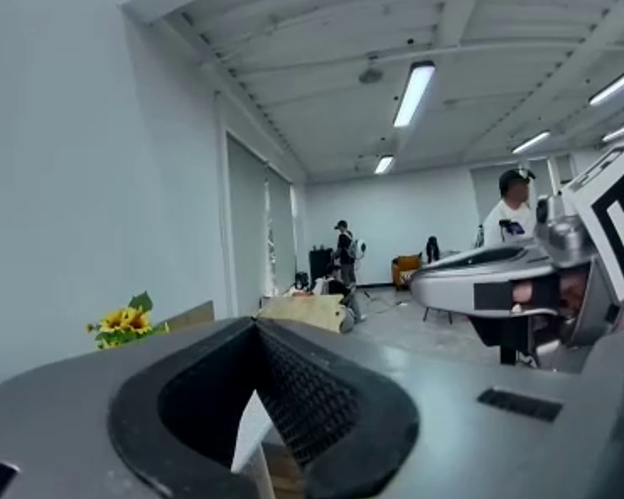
Give the depth of the surface at [199, 231] relative to the camera. Tell me briefly.
1.52 m or so.
Camera-to-surface at [188, 172] range? Tell me briefly.
Roughly 1.38 m from the viewpoint.
Give an estimate of the distance between the surface at [360, 53] and the surface at [199, 231]. Tell me briefly.
About 1.97 m, straight-line.
What's the distance to the surface at [360, 53] from the camera position? Tell me briefly.
The camera is 1.80 m from the surface at [360, 53].
What distance separates the surface at [336, 49] from the camera? Tell me briefly.
It's about 1.73 m away.
Range to the surface at [297, 147]? Tell me briefly.
Close to 3.80 m.
What depth would a depth sensor at the camera report for the surface at [355, 240]? Tell me briefly.
I'd estimate 5.01 m.
Using depth, how far is the surface at [336, 49] from the surface at [297, 147]? Tell me briefly.
I'd say 2.13 m.
